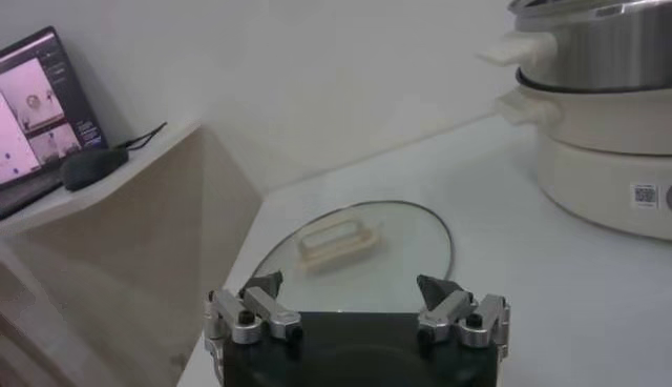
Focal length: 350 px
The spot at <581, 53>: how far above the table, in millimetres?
About 183 mm
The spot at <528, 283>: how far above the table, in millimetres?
About 0 mm
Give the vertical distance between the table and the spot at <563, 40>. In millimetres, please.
About 194 mm
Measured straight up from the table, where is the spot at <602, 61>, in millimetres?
About 175 mm
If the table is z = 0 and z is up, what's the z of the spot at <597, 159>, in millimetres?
About 85 mm
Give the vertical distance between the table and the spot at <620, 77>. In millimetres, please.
About 162 mm
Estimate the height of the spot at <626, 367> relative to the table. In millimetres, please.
About 0 mm
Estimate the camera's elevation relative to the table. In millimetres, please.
About 281 mm
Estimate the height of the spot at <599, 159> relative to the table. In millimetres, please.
About 86 mm
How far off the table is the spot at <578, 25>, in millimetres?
About 205 mm
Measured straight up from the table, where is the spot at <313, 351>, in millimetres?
About 189 mm
